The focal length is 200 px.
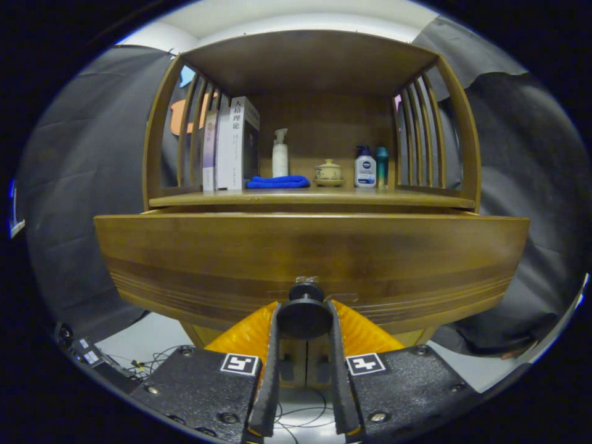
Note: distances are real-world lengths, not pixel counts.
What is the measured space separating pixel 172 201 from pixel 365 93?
0.634 metres

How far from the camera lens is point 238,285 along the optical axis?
13.9 cm

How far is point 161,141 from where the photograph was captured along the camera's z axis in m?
0.262

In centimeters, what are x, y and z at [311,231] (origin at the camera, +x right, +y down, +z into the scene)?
(1.0, 0.7, 12.7)

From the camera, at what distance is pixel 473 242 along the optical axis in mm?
117

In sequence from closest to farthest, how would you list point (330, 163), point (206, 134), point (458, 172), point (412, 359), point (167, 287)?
1. point (412, 359)
2. point (167, 287)
3. point (206, 134)
4. point (330, 163)
5. point (458, 172)

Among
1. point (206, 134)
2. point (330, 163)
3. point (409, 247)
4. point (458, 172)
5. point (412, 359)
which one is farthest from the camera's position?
point (458, 172)

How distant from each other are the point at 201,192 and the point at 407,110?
0.565m

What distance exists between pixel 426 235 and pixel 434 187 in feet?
0.988

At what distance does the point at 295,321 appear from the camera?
99 mm

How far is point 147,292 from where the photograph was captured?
0.499 ft

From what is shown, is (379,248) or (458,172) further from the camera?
(458,172)

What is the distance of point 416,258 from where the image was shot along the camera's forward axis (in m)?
0.126

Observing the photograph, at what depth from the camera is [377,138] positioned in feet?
1.716

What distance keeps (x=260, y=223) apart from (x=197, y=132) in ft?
1.347

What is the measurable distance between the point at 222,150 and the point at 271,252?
1.277ft

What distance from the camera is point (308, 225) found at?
126 millimetres

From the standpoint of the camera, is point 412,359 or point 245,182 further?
point 245,182

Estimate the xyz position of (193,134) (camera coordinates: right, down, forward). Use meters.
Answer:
(-0.243, -0.234, 0.377)

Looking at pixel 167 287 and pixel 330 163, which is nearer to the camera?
pixel 167 287

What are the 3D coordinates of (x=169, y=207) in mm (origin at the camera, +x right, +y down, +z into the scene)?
(-203, -27, 272)

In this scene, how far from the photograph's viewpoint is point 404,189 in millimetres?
481

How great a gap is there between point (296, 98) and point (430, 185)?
48.5 centimetres
